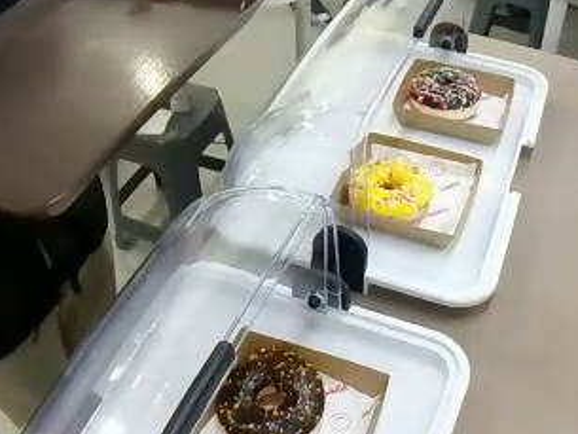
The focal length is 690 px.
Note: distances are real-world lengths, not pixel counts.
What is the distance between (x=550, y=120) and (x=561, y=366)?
1.296 ft

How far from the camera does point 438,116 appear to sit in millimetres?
822

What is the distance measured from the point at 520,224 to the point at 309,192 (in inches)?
12.44

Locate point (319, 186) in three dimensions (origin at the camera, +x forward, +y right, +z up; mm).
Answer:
(541, 24, 24)

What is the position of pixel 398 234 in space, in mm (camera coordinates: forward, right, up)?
(702, 113, -17)

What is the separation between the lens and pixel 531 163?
807 millimetres

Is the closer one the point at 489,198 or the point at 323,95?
the point at 323,95

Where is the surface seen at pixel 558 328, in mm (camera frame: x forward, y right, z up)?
(633, 264, -107)

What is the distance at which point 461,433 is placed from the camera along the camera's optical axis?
1.832 feet

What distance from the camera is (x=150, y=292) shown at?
0.651 meters

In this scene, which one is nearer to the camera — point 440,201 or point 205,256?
point 205,256

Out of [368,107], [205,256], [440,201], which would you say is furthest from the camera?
[440,201]

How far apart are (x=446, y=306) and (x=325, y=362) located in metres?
0.144

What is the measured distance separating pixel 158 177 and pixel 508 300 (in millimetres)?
1210

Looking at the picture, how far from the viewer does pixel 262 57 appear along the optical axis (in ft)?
8.471

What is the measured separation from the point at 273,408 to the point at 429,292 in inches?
7.43

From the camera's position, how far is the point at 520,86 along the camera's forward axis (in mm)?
882

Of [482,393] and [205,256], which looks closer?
[482,393]

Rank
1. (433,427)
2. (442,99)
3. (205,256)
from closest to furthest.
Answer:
(433,427) → (205,256) → (442,99)

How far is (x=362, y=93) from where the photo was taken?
2.012 ft

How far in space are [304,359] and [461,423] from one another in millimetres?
150

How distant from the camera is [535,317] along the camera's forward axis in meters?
0.644

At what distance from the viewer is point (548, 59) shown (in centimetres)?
97.8
